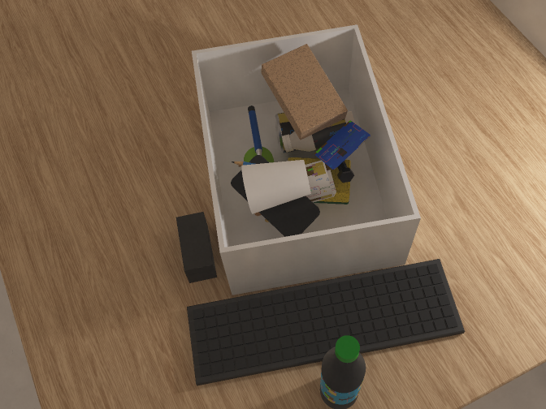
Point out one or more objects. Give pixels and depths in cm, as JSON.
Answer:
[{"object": "box", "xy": [304, 92], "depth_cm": 105.7}, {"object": "card", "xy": [342, 144], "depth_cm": 104.8}, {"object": "marker", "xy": [255, 130], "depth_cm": 113.6}, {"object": "bottle", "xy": [342, 373], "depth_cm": 81.3}]

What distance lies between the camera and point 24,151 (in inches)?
48.15

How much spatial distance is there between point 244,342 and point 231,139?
410mm

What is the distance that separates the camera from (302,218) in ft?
3.327

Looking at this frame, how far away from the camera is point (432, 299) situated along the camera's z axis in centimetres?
101.7

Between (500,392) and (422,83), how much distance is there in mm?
1036

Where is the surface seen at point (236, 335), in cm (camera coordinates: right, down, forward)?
(-5.9, 21.1, 100.3)

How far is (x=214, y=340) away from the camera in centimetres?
100.1

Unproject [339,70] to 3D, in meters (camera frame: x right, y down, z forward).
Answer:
(0.128, -0.259, 1.202)

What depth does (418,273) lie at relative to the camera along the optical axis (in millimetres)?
1041

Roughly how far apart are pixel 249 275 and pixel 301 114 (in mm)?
282

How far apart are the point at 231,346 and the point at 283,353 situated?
8.5cm

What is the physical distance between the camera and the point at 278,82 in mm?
1061

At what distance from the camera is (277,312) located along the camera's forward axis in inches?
40.14

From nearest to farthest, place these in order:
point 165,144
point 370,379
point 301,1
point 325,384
point 325,384, point 370,379, point 165,144, point 301,1

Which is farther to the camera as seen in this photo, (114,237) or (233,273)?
(114,237)

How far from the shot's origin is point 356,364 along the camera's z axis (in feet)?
2.656

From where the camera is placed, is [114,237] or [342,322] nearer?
[342,322]
